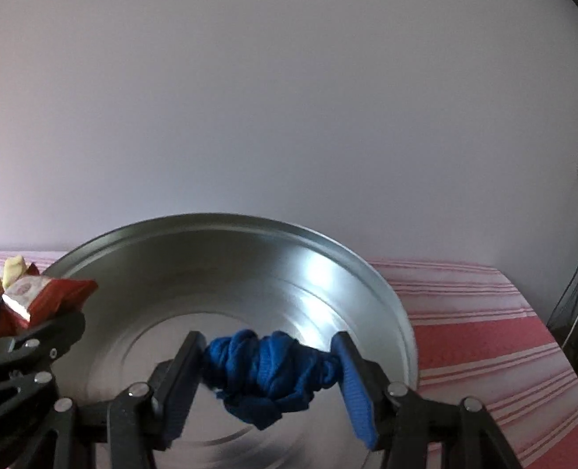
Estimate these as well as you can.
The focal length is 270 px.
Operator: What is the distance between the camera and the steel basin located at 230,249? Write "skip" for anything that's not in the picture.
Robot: 21.5cm
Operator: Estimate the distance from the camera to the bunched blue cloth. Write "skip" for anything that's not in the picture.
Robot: 8.4cm
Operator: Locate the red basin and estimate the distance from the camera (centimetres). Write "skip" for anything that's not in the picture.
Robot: skip
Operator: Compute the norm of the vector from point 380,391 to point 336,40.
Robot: 24.7cm
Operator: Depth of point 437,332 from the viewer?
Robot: 19.3cm
